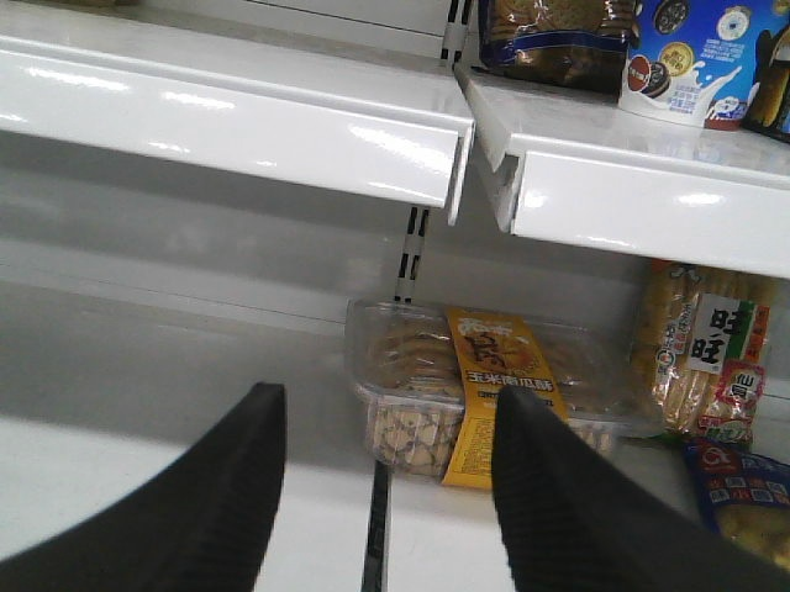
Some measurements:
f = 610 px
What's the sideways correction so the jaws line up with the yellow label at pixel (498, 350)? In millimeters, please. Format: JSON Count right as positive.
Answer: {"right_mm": 87}
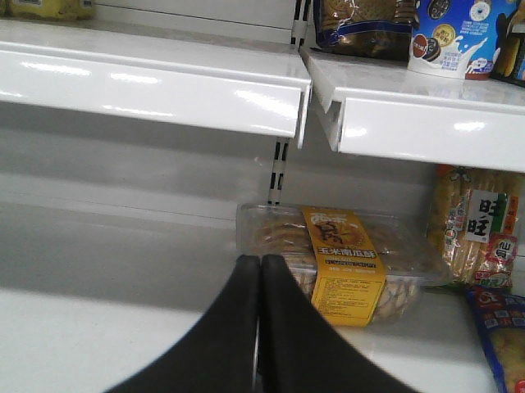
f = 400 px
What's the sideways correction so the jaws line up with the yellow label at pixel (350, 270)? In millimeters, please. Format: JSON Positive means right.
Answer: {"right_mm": 96}
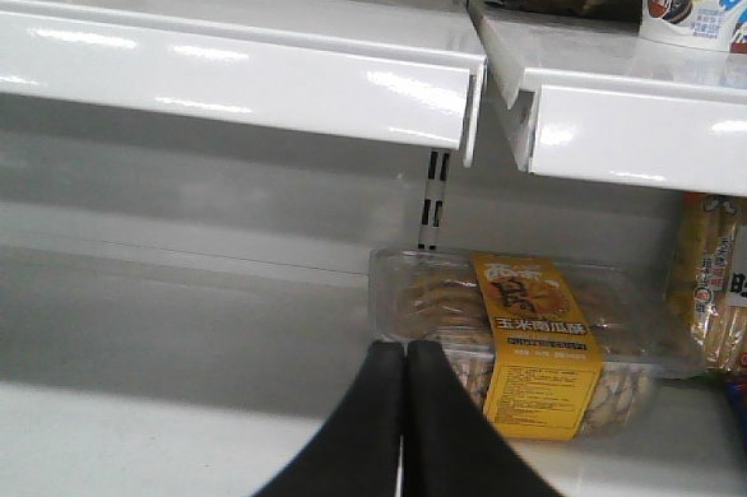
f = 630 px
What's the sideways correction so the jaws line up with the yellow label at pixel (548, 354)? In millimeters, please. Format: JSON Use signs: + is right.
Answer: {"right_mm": 98}
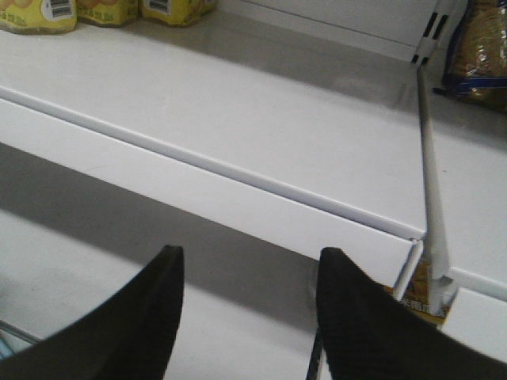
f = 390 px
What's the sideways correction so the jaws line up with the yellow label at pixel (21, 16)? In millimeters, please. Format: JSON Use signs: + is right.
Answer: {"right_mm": -186}
